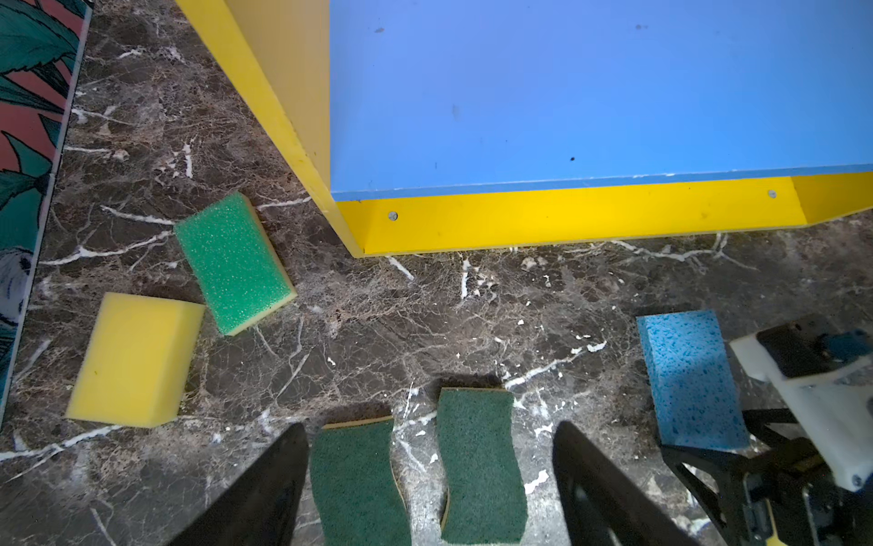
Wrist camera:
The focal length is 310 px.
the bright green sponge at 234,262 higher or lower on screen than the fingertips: higher
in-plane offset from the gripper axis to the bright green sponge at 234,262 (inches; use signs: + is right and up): [-7.1, -1.7]
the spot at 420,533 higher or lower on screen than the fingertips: lower
